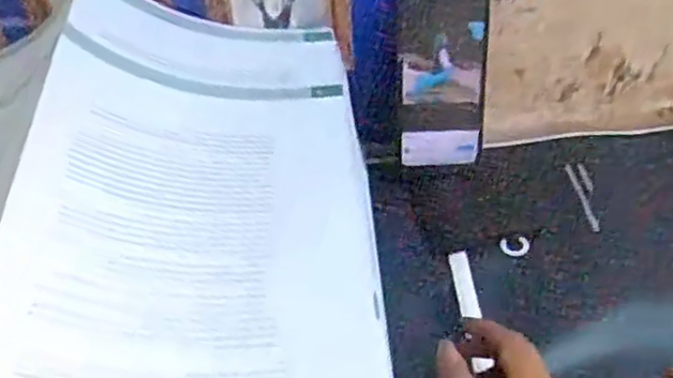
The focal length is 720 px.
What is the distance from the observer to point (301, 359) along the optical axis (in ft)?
1.298

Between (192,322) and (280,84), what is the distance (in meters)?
0.233

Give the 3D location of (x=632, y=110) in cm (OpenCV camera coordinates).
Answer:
(28.8, -7.6, 71.1)

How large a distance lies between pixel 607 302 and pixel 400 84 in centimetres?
24.9

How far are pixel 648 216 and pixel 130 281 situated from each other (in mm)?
432

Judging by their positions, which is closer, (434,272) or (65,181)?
(65,181)

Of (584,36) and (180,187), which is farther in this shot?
(584,36)

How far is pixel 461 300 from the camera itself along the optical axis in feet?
1.843

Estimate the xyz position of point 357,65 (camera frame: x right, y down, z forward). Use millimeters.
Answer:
(18, -107, 635)

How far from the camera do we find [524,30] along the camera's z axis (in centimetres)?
65.6

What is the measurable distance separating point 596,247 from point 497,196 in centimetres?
9.6

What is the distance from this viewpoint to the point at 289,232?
458 mm

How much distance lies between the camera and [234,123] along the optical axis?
514 millimetres

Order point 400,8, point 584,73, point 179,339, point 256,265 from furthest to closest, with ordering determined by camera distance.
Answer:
point 584,73 → point 400,8 → point 256,265 → point 179,339

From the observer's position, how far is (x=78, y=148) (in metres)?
0.443

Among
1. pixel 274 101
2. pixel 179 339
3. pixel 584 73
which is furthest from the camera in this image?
pixel 584 73

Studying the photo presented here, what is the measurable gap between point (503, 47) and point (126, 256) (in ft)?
1.338

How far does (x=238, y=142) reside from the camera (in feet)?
1.643

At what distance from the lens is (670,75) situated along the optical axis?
693 mm

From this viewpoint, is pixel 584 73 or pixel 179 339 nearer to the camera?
pixel 179 339

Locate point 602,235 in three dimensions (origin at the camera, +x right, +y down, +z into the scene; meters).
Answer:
(0.222, 0.039, 0.606)

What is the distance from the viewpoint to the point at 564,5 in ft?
2.107

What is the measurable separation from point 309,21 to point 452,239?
22.5cm
